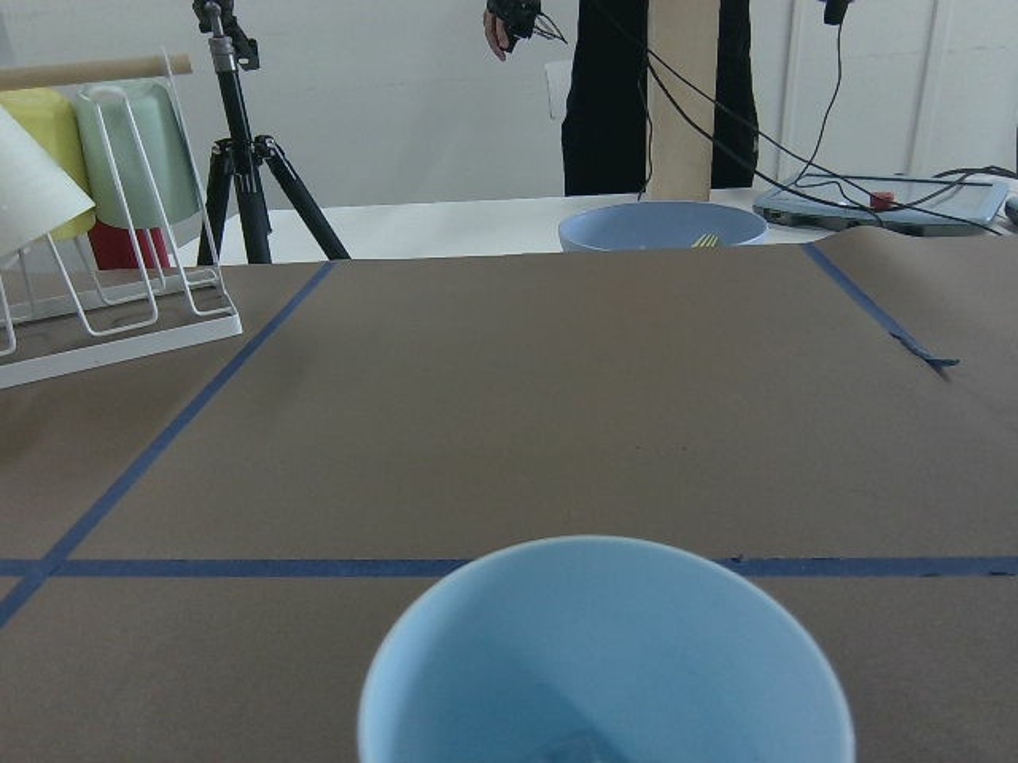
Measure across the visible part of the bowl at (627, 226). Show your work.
Actual span ≈ 19.8 cm
Edge pixels: (558, 228), (763, 220)
Span in pixels = √((763 − 558)² + (228 − 220)²) = 205 px
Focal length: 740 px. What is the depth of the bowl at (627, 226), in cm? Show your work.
Distance = focal length × actual span ÷ span in pixels = 740 × 19.8 ÷ 205 = 71.5 cm
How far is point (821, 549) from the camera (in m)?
0.28
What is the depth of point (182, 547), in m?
0.30
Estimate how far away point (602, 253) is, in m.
0.62
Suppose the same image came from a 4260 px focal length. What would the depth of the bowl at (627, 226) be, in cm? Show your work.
Distance = focal length × actual span ÷ span in pixels = 4260 × 19.8 ÷ 205 = 411.5 cm
